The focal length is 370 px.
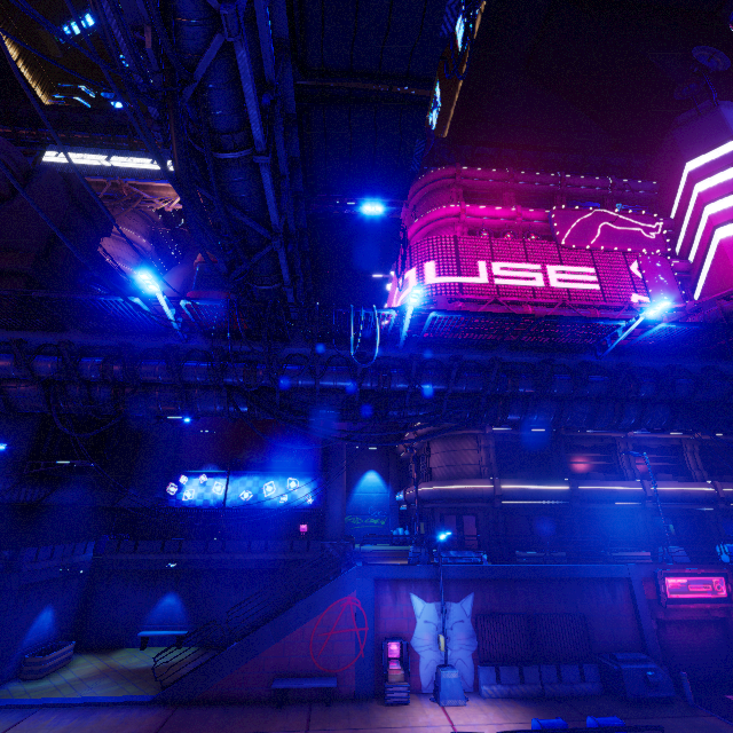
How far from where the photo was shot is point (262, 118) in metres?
8.08

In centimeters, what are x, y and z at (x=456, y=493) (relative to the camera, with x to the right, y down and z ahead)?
(580, 816, 2362)

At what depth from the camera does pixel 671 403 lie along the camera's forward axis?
15.2m

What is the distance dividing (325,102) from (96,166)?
4091cm

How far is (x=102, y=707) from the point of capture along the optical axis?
45.2 feet

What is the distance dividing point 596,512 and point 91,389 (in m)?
29.0

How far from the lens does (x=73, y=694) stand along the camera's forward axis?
14516mm

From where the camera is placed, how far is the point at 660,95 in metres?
42.8

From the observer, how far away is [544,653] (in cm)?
1589

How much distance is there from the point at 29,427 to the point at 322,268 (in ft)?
49.1

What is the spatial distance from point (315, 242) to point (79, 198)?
18.2m

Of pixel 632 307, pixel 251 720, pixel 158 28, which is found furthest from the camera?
pixel 632 307

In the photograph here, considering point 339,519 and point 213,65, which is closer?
point 213,65

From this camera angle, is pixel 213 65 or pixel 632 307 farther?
pixel 632 307

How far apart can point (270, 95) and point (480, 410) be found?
12.2m

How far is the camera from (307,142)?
12.7 metres

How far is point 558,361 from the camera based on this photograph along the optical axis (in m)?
13.7

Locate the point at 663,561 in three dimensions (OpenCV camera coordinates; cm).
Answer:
(1429, 939, 1762)

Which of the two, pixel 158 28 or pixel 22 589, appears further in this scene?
pixel 22 589

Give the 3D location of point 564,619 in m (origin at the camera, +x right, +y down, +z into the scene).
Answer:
(8.86, 11.33, 16.44)

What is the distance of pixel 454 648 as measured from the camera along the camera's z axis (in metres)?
15.7

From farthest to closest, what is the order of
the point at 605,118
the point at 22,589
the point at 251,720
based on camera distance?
the point at 605,118
the point at 22,589
the point at 251,720

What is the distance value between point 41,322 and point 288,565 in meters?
17.4
